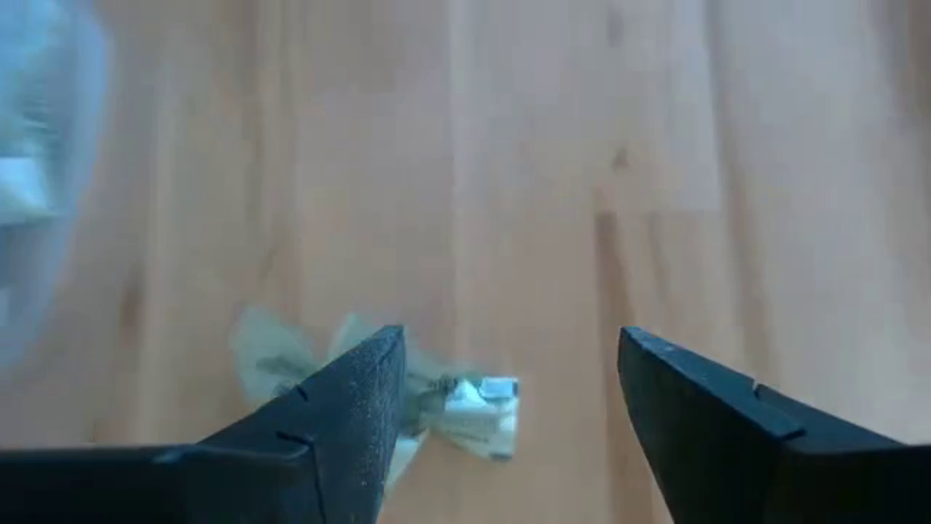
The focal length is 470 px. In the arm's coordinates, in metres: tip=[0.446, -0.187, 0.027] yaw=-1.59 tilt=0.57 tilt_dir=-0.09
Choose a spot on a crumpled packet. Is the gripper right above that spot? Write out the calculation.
Crumpled packet: pixel (464, 399)
Going straight down, the gripper lands at: (501, 348)
Offset right in the image: about -0.012 m
Offset up in the image: about -0.014 m
Image right, in the arm's axes = (cos(yaw), sin(yaw)) = (cos(-1.59), sin(-1.59)) = (-0.019, -1.000)
Image up, in the arm's axes = (-sin(yaw), cos(yaw)) = (1.000, -0.019)
Move = offset right * image right + offset up * image up = -0.012 * (-0.019, -1.000) + (-0.014) * (1.000, -0.019) = (-0.014, 0.012) m
New position = tip + move = (0.446, -0.187) + (-0.014, 0.012) = (0.432, -0.175) m
Length of the move = sqrt((-0.014)^2 + 0.012^2) = 0.018 m
Lined up (within 0.02 m)? 0.018 < 0.02, so yes
